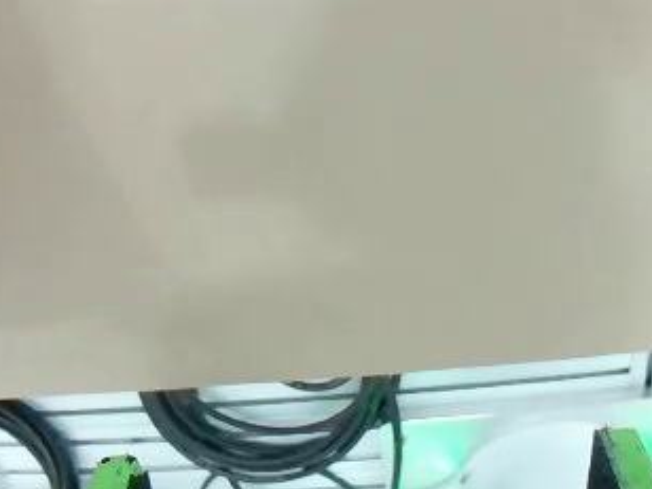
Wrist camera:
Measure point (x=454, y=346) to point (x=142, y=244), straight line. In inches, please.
5.5
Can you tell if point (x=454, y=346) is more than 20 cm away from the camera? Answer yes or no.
yes
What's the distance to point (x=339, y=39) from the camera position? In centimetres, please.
27.1
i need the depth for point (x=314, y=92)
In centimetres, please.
28.0
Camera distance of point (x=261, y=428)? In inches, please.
21.1
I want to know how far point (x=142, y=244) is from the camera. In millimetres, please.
314
